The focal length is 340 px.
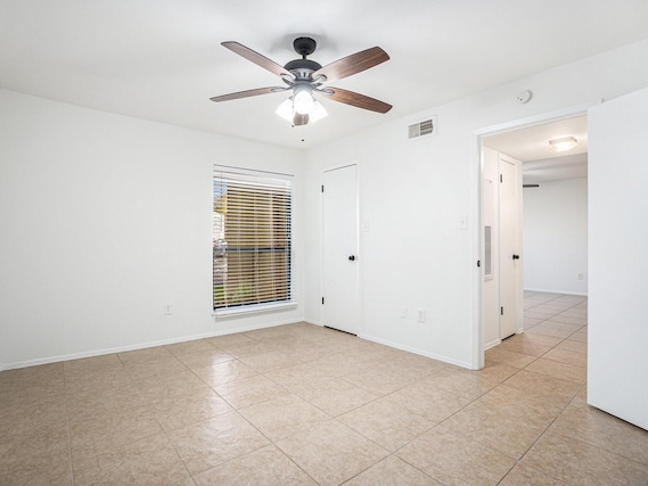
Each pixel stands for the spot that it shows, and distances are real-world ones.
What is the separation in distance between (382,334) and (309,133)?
2634 millimetres

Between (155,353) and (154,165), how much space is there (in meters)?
2.09

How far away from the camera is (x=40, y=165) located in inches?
127

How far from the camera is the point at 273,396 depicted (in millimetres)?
2647

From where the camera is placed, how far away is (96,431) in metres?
2.11

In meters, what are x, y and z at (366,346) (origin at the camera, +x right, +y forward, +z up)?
(0.48, 3.95, -1.18)

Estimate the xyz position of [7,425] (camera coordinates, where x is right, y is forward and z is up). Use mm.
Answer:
(-2051, 2163, -1180)

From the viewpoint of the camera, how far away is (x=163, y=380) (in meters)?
2.91

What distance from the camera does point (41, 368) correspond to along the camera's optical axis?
123 inches

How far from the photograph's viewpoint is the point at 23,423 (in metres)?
2.18

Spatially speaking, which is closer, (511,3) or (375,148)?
(511,3)

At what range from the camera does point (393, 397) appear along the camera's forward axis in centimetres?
264

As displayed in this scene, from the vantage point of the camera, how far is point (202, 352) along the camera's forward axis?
370 centimetres

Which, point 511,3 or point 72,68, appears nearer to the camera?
point 511,3

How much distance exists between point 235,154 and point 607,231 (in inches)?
154

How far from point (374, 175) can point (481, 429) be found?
111 inches

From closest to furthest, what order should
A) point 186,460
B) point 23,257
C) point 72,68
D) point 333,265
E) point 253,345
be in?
point 186,460 → point 72,68 → point 23,257 → point 253,345 → point 333,265

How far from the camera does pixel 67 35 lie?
87.8 inches

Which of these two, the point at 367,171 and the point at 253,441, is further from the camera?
the point at 367,171

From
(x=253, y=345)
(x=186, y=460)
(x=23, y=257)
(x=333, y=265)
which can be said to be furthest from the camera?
(x=333, y=265)

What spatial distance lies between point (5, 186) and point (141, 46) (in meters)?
1.99

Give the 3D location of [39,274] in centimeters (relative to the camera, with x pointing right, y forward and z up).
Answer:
(-273, 321, -31)

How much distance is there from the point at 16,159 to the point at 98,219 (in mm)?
835
